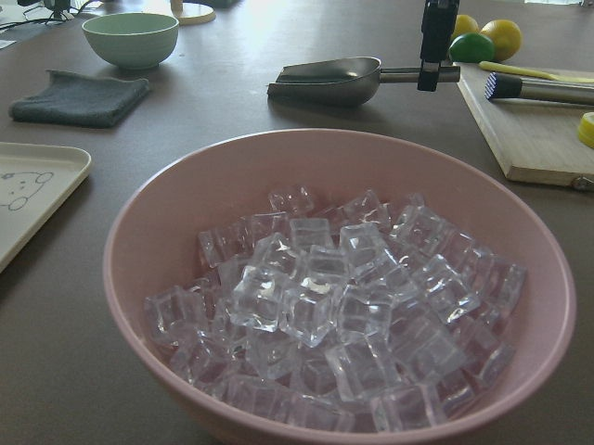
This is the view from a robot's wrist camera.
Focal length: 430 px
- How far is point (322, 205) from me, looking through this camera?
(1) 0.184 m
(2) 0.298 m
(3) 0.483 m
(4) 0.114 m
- 2
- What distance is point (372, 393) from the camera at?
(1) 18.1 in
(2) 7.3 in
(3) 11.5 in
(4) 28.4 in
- 2
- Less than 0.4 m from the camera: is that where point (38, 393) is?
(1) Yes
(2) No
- 1
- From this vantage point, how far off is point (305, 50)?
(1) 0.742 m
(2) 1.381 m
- 1
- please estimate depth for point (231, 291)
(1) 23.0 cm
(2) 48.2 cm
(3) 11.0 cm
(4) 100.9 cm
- 1
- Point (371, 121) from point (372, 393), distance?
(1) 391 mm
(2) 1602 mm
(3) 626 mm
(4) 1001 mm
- 1
